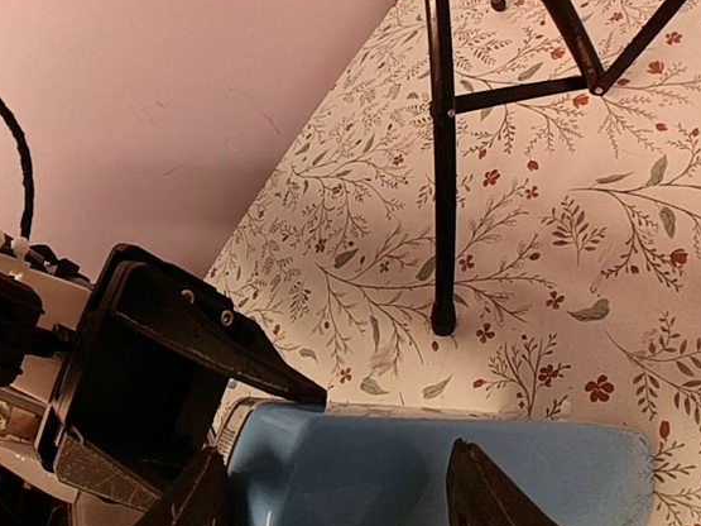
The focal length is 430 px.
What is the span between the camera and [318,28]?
0.686 metres

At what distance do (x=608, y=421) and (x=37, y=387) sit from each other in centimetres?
26.7

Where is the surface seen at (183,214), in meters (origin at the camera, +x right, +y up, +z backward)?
(-0.282, 0.081, -0.689)

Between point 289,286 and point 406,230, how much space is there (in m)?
0.147

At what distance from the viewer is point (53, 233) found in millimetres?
577

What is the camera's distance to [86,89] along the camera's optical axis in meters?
0.527

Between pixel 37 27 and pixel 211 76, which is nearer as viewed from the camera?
pixel 37 27

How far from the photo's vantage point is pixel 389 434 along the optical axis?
0.287ft

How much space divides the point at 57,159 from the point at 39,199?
2.72 inches

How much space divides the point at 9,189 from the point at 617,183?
29.60 inches

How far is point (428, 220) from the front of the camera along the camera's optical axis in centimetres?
34.7

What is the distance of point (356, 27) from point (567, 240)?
0.540 metres

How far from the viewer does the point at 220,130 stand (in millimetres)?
670

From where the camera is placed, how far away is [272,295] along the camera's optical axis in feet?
1.513

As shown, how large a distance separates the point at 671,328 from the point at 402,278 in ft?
0.674

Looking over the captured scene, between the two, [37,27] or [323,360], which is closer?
[323,360]

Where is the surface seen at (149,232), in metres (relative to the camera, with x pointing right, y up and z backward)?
(-0.337, 0.050, -0.668)

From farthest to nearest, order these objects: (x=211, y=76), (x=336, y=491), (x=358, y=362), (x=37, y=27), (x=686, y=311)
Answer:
(x=211, y=76)
(x=37, y=27)
(x=358, y=362)
(x=686, y=311)
(x=336, y=491)

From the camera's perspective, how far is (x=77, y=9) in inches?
18.45

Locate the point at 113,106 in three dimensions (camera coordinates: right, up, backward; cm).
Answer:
(-36.3, 23.7, -56.1)

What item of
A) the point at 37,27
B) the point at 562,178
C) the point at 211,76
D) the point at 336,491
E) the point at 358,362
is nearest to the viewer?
the point at 336,491

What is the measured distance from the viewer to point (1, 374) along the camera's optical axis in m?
0.106
